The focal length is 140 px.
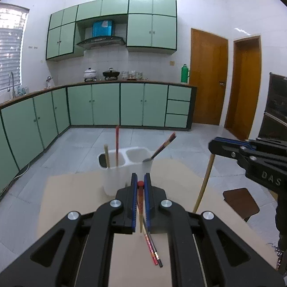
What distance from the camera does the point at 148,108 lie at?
6.779 ft

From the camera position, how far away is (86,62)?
6.993 feet

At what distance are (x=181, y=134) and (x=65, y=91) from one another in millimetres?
2044

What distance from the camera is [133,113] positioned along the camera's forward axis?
210.7 centimetres

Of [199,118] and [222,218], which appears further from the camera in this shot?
[199,118]

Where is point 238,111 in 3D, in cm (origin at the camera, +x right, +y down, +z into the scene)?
(197.5, -66.8, 227.7)

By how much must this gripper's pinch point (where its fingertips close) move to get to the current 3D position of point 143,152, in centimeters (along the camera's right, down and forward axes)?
(0.4, -0.9, 27.2)

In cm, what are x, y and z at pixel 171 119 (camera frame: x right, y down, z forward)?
(45.3, -38.8, 214.4)

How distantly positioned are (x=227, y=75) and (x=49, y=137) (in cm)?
341.5

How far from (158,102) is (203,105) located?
117.3 centimetres

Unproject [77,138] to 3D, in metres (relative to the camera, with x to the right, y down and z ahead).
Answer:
(-0.968, -0.082, 1.838)

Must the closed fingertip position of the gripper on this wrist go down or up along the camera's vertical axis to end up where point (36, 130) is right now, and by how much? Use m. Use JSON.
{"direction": "up", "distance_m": 0.198}

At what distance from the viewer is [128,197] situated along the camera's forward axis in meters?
0.087

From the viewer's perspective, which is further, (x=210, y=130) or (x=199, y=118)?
(x=199, y=118)

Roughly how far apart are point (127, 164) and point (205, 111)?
108.05 inches

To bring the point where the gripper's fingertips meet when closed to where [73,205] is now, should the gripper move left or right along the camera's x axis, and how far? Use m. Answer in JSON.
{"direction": "left", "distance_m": 0.201}

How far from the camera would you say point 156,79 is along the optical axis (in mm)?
2332

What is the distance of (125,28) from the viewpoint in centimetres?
183.5

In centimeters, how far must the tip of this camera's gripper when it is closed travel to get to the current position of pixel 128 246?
23.1

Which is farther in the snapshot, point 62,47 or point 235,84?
point 235,84

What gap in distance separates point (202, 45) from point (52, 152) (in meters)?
3.109

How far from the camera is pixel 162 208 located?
7.4 centimetres

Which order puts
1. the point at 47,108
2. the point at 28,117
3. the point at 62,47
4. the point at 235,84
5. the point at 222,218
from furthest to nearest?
the point at 235,84 → the point at 62,47 → the point at 47,108 → the point at 28,117 → the point at 222,218

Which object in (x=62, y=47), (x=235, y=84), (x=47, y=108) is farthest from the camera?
(x=235, y=84)

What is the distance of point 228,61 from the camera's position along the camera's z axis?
2.043m

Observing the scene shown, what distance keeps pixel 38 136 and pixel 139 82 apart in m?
1.576

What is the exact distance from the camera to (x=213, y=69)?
7.156 feet
